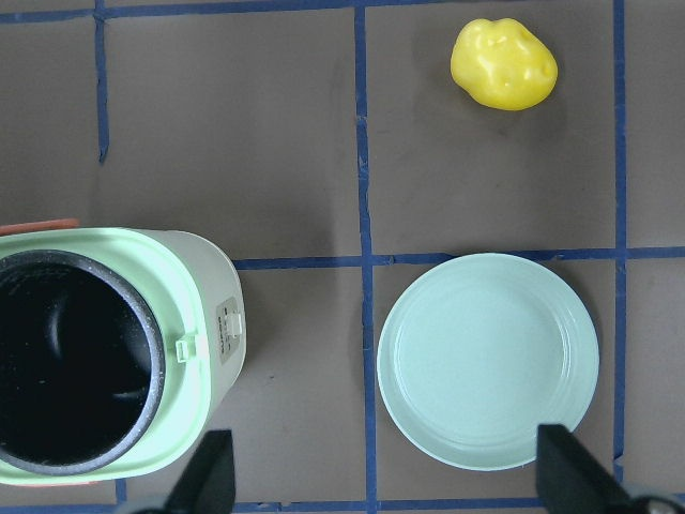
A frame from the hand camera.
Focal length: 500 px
Please say if the cooker @ (204,322) is on the left or right of the tool.
Answer:
left
how far forward must the claw go to be level with the cooker @ (204,322)
Give it in m.
Answer:
0.16
